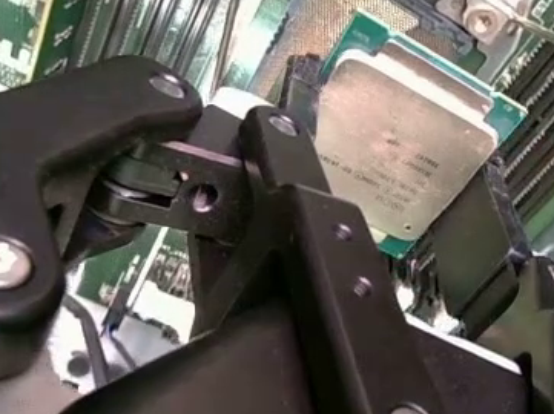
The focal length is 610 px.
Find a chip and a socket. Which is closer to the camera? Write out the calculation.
Chip: at (408, 137), depth ≈ 14.4 cm
Socket: at (332, 13), depth ≈ 17.0 cm
Comparison: 14.4 < 17.0
Closer: chip
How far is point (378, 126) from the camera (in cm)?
14.3
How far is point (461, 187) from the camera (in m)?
0.15
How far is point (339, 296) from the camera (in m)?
0.08
